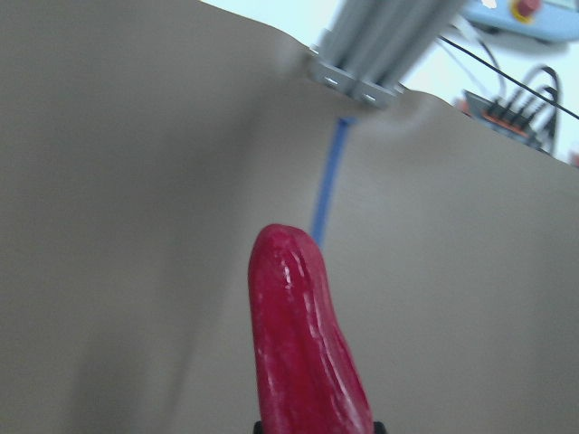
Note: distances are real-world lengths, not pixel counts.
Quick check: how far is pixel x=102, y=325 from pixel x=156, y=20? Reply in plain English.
About 22 cm.
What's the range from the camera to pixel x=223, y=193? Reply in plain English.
About 29 cm.
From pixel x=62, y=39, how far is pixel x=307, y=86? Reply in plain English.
Best guess: 17 cm.
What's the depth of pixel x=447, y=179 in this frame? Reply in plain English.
About 34 cm from the camera.
